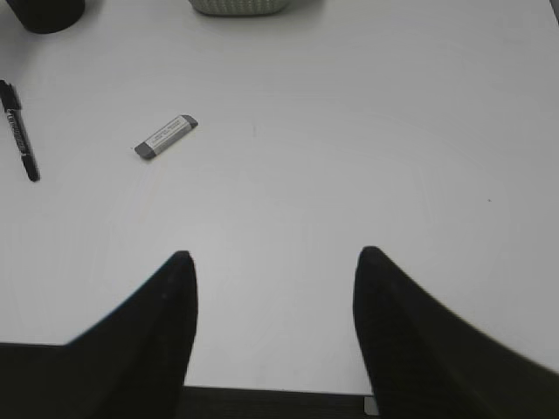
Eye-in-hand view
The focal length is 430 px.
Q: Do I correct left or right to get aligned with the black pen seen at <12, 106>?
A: left
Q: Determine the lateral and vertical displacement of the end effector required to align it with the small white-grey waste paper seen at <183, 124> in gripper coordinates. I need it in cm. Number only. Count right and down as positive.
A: (-8.5, 3.8)
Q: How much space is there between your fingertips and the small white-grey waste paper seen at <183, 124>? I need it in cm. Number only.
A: 32.2
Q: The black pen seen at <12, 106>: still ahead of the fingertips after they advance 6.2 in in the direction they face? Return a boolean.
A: True
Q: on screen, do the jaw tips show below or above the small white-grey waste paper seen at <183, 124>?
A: Below
